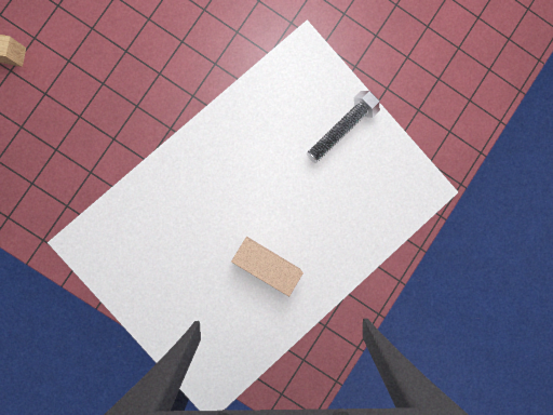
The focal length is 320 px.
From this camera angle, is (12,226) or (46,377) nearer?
(12,226)

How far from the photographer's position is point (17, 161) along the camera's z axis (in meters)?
0.407

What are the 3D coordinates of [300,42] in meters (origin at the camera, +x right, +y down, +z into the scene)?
(0.032, -0.219, 0.427)

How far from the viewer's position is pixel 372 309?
0.425 metres

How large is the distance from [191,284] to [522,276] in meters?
1.478

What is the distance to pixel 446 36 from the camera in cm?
44.0

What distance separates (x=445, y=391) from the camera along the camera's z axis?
51.78 inches

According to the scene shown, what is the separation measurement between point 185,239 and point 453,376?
1.395 metres

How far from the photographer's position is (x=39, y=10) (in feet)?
1.356

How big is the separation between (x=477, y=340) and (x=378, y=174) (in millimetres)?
1281

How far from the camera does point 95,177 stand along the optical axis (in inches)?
16.21

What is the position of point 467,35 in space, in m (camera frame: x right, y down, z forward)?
(0.261, -0.236, 0.441)

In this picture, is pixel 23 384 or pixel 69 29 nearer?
pixel 69 29

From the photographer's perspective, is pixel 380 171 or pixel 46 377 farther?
pixel 46 377

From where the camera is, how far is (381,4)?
1.431ft

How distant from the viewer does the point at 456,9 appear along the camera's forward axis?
17.37 inches

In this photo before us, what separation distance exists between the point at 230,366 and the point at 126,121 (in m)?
0.342
